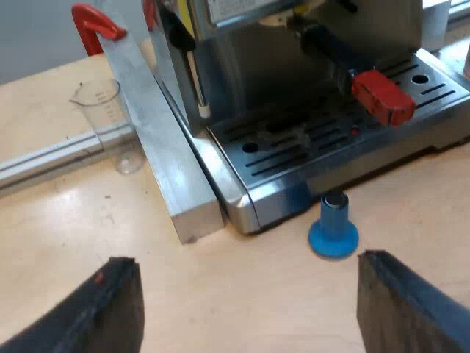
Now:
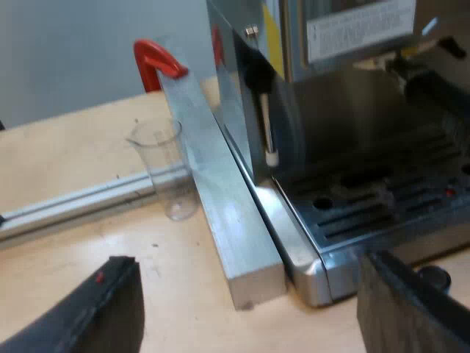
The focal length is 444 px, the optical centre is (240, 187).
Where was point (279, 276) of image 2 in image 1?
[216, 211]
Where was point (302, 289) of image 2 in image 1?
[236, 221]
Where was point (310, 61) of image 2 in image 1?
[213, 21]
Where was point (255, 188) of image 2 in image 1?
[193, 138]
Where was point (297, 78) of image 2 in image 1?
[205, 36]
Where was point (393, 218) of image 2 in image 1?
[308, 155]
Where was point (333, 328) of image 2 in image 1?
[263, 250]
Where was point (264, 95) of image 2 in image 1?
[190, 54]
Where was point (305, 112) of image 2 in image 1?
[230, 67]
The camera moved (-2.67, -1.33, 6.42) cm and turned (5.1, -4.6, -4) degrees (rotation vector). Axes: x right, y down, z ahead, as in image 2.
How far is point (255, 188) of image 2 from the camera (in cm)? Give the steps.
Match in image 1: (193, 138)
Lens distortion: small
Without the rotation = (193, 138) rotated by (-5.1, 4.6, 4) degrees = (231, 176)
Shift in x = 231 - 255 = -24 px
Pixels from centre = 231 - 240 = -9 px
Depth = (focal length * move right - pixels from centre * move ahead) / shift = (444 * (-2.67) - (-9) * 6.42) / (-24) = (-1185.48 - (-57.78)) / (-24) = -1127.7 / (-24) = 47.0 cm
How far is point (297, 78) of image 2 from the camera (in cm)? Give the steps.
Match in image 1: (205, 36)
Lens distortion: small
Without the rotation = (205, 36) rotated by (-5.1, 4.6, 4) degrees = (250, 78)
Shift in x = 250 - 297 = -47 px
Pixels from centre = 250 - 240 = 10 px
Depth = (focal length * move right - pixels from centre * move ahead) / shift = (444 * (-2.67) - 10 * 6.42) / (-47) = (-1185.48 - 64.2) / (-47) = -1249.68 / (-47) = 26.6 cm
